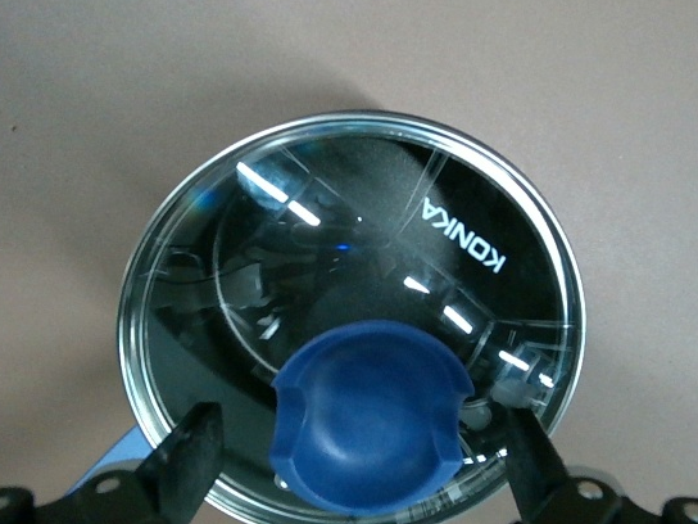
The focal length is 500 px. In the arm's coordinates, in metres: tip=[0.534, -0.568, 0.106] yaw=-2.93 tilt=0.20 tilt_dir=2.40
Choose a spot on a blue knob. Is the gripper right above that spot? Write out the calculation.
Blue knob: pixel (367, 416)
Spot straight below the gripper: (365, 436)
Offset right in the picture ≈ 0.000 m
Offset up in the picture ≈ 0.019 m
Picture right, in the arm's axes = (cos(yaw), sin(yaw)) = (cos(-2.93), sin(-2.93)) = (-0.978, -0.210)
Picture up, in the arm's axes = (-sin(yaw), cos(yaw)) = (0.210, -0.978)
Move = offset right × picture right + offset up × picture up = 0.000 × (-0.978, -0.210) + 0.019 × (0.210, -0.978) = (0.004, -0.019) m
Target = tip + move = (0.534, -0.568) + (0.004, -0.019) = (0.538, -0.587) m
Length of the move = √(0.004² + (-0.019)²) = 0.019 m
Lined up (within 0.02 m)? 0.019 < 0.02, so yes
